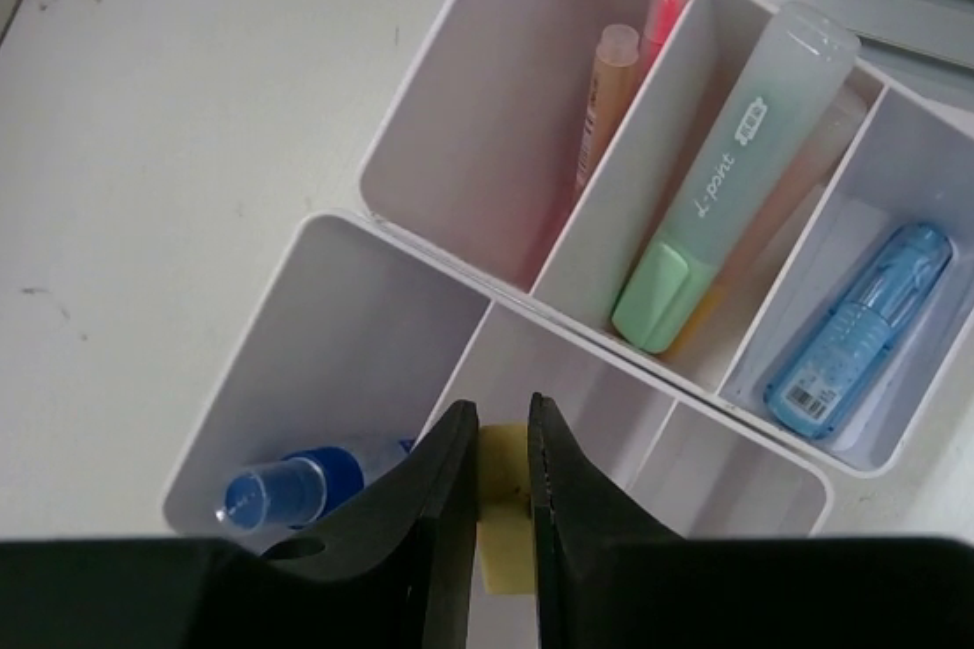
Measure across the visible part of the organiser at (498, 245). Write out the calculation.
Actual size ≈ 14.5 cm
Opposite edges: (364, 199), (831, 487)
Size in the image = √((831 - 364)² + (487 - 199)²) = 549 px
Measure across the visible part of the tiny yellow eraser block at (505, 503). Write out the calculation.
Actual size ≈ 3.5 cm
Opposite edges: (505, 424), (505, 593)
Size in the image = 593 - 424 = 169 px
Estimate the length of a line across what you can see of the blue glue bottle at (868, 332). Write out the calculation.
Actual size ≈ 2.4 cm
Opposite edges: (833, 305), (890, 350)
Size in the image = √((890 - 833)² + (350 - 305)²) = 73 px
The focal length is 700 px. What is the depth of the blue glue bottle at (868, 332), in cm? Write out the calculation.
Distance from the camera = focal length · actual size / size in the image = 700 · 2.4 / 73 = 23.0 cm
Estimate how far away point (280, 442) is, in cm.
19.3
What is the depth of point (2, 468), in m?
0.382
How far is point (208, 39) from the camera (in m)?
0.376
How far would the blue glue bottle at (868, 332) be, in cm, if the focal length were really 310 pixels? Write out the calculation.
Distance from the camera = focal length · actual size / size in the image = 310 · 2.4 / 73 = 10.2 cm
